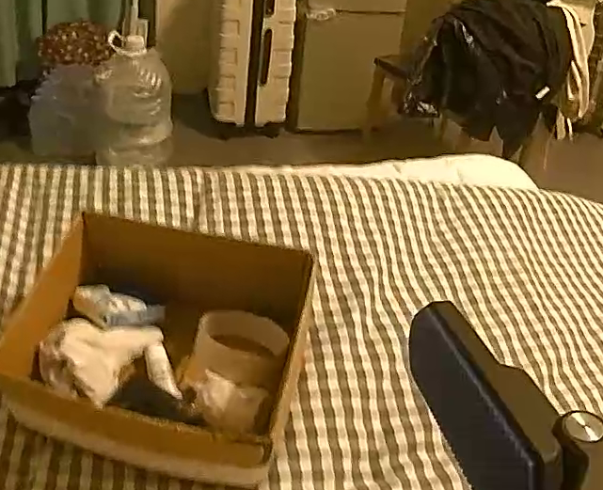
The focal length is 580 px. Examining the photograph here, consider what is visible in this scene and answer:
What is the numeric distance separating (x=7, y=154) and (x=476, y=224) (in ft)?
5.62

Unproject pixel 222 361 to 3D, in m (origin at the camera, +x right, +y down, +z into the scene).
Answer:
(-0.064, 0.100, 0.485)

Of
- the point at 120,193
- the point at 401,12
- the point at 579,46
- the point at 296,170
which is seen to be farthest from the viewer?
the point at 401,12

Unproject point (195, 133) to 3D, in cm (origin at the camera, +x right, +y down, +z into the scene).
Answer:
(-40.2, -42.3, 215.1)

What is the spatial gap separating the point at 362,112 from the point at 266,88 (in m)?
0.41

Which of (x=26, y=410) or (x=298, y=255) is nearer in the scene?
(x=26, y=410)

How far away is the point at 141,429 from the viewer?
38.0 centimetres

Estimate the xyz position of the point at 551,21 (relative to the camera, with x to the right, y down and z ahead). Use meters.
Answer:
(0.696, -0.559, 1.379)

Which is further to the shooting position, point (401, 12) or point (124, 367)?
point (401, 12)

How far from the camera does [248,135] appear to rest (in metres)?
2.19

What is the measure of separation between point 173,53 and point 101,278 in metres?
1.98

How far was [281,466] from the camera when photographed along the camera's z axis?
0.47 m

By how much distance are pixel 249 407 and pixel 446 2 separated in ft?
6.54

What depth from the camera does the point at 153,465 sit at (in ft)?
1.40

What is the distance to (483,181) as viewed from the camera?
3.147 ft

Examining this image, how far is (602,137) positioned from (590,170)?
1.357ft

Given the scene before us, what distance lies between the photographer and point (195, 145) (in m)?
2.09

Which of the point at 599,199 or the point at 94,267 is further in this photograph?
the point at 599,199

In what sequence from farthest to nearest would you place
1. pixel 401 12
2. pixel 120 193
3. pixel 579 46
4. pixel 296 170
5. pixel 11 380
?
pixel 401 12
pixel 579 46
pixel 296 170
pixel 120 193
pixel 11 380

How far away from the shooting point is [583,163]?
92.94 inches

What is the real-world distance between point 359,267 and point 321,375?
15.6cm

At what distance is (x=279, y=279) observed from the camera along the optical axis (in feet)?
1.73

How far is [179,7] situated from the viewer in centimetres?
219.2
